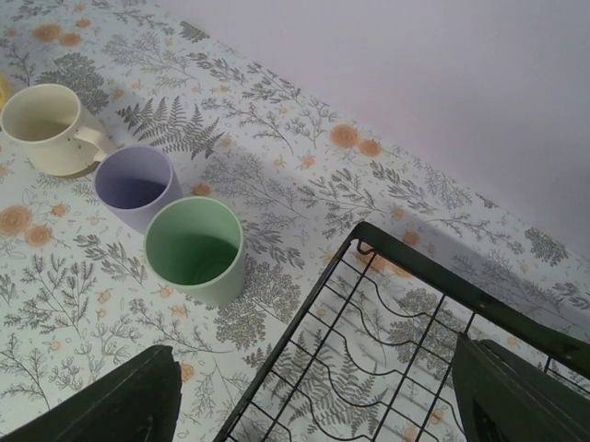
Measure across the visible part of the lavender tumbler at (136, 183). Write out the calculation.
Actual size ~ 7.9 cm
Endpoints: (109, 209), (166, 156)
Apparent size = sqrt((166 - 109)**2 + (209 - 156)**2) = 78 px
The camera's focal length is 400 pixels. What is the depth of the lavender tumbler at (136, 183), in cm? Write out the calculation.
Depth = focal length * actual size / apparent size = 400 * 7.9 / 78 = 40.5 cm
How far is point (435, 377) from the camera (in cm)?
43.1
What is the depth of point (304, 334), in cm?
44.3
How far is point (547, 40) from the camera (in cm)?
33.3
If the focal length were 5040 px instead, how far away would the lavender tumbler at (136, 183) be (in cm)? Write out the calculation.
Depth = focal length * actual size / apparent size = 5040 * 7.9 / 78 = 510.5 cm
